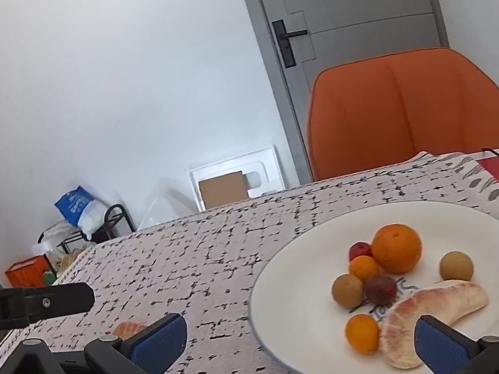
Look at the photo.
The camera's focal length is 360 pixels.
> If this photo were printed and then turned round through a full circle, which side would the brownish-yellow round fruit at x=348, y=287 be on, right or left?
Right
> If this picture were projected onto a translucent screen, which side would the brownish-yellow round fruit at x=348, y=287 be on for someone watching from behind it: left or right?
Left
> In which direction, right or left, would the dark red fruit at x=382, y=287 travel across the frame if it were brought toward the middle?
Left
